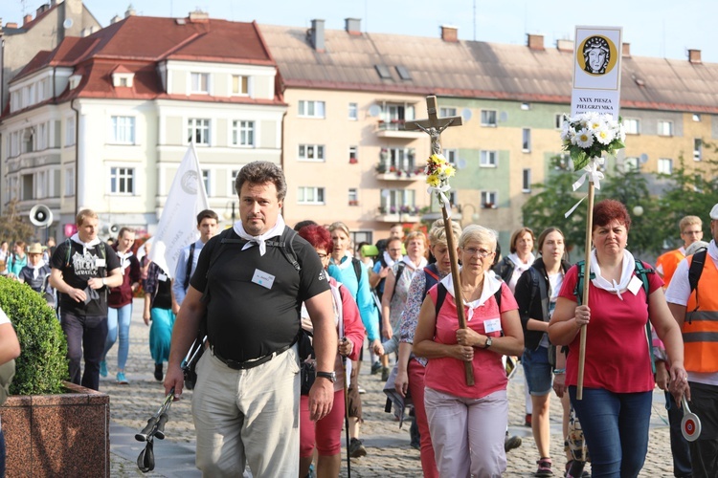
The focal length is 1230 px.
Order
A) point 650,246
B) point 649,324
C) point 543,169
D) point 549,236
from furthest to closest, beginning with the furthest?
point 543,169, point 650,246, point 549,236, point 649,324

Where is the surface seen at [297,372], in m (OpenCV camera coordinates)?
(-0.31, 0.67, 6.23)

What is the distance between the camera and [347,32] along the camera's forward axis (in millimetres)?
75062

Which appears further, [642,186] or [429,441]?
[642,186]

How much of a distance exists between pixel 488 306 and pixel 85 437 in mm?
2671

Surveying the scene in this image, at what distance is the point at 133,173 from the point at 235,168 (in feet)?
18.9

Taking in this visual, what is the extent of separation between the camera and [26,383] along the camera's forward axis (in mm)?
7766

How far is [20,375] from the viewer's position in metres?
7.76

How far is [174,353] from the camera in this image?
630 cm

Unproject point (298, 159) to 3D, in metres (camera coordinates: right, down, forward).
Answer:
(-3.48, -4.58, 70.75)

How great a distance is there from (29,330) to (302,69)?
63.8m

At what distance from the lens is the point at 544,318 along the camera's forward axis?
9.95 meters

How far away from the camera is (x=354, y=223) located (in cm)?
7181

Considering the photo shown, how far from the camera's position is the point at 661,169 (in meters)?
79.8

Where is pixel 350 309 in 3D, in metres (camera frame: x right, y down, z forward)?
(-0.05, 0.47, 8.16)

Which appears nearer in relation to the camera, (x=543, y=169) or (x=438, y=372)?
(x=438, y=372)

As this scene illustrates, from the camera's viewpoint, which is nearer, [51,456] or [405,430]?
[51,456]

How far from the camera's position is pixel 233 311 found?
19.9 feet

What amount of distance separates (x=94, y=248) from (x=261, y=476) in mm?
6672

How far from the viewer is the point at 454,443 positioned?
701 centimetres

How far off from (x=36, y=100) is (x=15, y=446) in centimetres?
7249

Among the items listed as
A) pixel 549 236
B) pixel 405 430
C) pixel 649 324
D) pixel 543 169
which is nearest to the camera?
pixel 649 324

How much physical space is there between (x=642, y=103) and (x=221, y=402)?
75.6 metres
